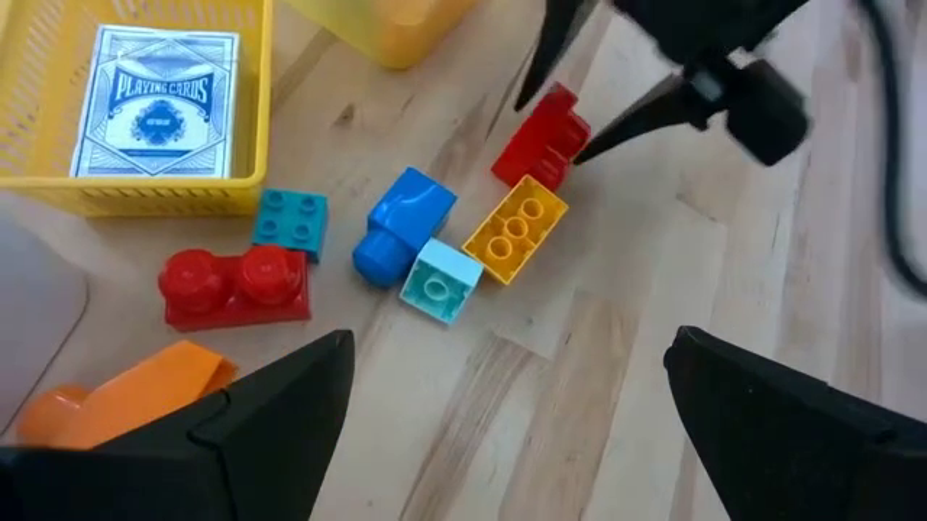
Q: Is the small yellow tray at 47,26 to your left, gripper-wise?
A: Yes
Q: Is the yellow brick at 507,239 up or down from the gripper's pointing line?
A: It's down.
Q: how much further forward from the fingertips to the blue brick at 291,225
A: Estimated 13.3 cm.
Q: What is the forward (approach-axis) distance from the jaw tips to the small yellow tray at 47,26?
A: About 15.9 cm along the axis.
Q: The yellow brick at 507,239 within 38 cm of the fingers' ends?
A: Yes
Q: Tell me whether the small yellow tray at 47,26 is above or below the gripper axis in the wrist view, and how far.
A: Target offset 8.7 cm up.
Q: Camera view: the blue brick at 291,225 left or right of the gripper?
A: Left, no doubt.
